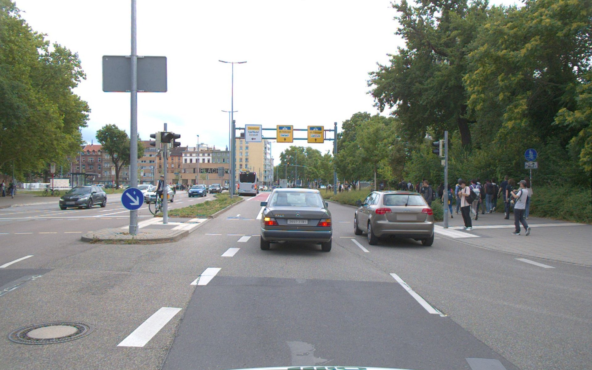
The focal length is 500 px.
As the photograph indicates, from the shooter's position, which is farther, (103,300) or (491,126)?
(491,126)

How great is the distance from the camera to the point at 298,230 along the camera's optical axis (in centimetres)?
1056

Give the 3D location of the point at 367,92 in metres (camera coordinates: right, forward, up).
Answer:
(5.86, 43.37, 7.45)

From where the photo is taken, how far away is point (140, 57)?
1379 cm

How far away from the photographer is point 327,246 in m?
11.4

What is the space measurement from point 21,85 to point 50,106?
214 inches

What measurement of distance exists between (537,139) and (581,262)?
818 inches

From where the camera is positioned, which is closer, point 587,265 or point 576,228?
point 587,265

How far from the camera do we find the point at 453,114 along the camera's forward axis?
1582 inches

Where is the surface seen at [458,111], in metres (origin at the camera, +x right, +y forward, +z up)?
(11.69, 37.00, 5.02)

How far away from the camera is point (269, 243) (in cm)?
1127

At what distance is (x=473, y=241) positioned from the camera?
14.4m

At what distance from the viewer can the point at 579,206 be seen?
19.5 meters

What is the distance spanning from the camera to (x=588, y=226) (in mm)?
17480

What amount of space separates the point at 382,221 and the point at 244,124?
130 feet

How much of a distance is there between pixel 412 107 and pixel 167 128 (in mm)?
27759

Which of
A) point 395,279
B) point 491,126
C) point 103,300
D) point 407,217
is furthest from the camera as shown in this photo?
point 491,126

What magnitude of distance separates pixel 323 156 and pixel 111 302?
54.1 m

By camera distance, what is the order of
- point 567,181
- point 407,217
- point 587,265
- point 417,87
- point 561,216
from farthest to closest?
point 417,87 > point 567,181 > point 561,216 > point 407,217 > point 587,265

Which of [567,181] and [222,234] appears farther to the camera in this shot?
[567,181]

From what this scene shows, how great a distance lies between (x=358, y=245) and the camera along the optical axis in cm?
1293

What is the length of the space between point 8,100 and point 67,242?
2795 centimetres

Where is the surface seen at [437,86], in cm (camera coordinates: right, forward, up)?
(1018, 3704, 678)
